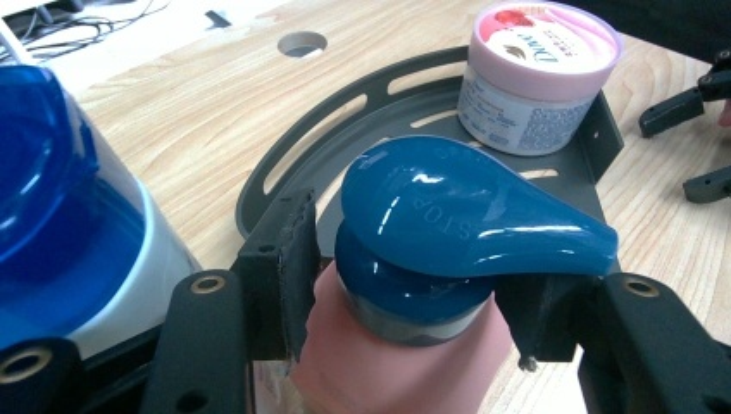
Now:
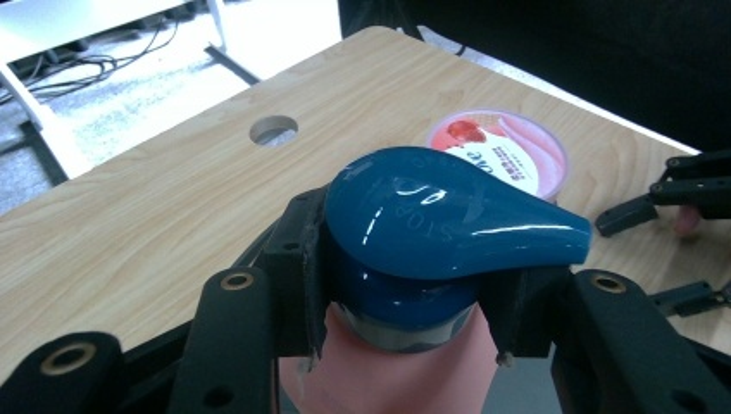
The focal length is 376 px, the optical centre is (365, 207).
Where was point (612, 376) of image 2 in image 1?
on the gripper
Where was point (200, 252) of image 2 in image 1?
[237, 145]
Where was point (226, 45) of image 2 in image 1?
[227, 9]
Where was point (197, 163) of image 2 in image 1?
[226, 70]
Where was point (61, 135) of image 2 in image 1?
hidden
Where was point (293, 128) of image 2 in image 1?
[322, 43]
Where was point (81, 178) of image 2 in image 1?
[106, 82]
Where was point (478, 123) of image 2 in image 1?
[525, 12]
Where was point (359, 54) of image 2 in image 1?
out of view
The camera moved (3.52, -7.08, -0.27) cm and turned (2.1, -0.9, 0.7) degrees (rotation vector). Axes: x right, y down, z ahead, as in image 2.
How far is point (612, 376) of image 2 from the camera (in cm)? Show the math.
Match in image 1: it moves with the camera, so can't triangulate
Depth ≈ 5.2 cm
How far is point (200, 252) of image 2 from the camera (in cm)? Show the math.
Match in image 1: (237, 145)
Lens distortion: small
Without the rotation = (237, 145) rotated by (-2.1, 0.9, -0.7) degrees = (244, 161)
Parallax in y = 161 - 252 = -91 px
Pixels from centre = 161 - 207 = -46 px
Depth = (focal length × move down - pixels from centre × move ahead) / parallax = (376 × (-7.08) - (-46) × (-0.27)) / (-91) = (-2662.08 - 12.42) / (-91) = -2674.5 / (-91) = 29.4 cm
